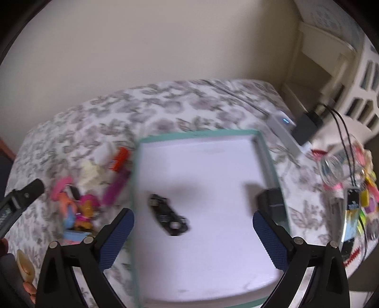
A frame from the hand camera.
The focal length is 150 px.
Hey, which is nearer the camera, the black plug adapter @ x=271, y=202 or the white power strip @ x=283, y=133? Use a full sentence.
Of the black plug adapter @ x=271, y=202 and the white power strip @ x=283, y=133, nearest the camera position is the black plug adapter.
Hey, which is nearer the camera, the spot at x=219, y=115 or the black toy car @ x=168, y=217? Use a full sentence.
Of the spot at x=219, y=115 and the black toy car @ x=168, y=217, nearest the camera position is the black toy car @ x=168, y=217.
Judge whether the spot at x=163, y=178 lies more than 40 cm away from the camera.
nope
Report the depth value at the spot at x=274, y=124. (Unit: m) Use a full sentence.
The camera sees the spot at x=274, y=124 at a depth of 0.278 m.
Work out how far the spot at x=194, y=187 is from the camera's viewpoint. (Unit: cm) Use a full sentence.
In this image, the depth of the spot at x=194, y=187 is roughly 23.6 cm.
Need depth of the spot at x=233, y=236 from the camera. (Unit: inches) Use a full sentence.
In this image, the depth of the spot at x=233, y=236 is roughly 7.7 in.
